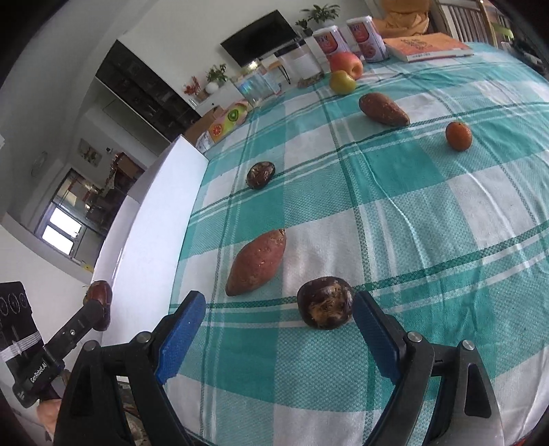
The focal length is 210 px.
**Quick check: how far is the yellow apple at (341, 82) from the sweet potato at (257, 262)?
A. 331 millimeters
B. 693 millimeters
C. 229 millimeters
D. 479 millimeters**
A.

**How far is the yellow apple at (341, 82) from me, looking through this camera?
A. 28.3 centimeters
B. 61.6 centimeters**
A.

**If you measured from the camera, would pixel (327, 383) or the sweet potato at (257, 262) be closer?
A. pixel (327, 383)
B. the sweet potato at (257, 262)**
A.

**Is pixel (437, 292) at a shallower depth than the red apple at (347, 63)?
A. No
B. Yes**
B.

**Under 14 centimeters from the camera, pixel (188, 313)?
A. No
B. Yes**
B.

